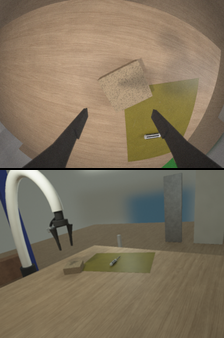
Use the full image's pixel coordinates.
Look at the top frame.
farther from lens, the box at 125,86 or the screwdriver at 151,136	screwdriver
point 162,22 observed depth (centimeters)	18.4
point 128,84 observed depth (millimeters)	198
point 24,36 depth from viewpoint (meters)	0.202
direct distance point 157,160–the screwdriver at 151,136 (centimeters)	29.7
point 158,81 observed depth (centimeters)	22.9
